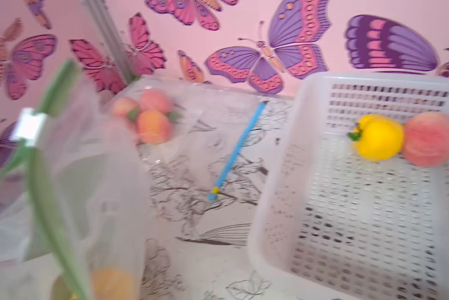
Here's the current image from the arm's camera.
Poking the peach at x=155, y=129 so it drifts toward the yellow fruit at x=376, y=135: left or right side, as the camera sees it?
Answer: Left.
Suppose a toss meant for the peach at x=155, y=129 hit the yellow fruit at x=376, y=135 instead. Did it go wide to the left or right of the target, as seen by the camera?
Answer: Right.
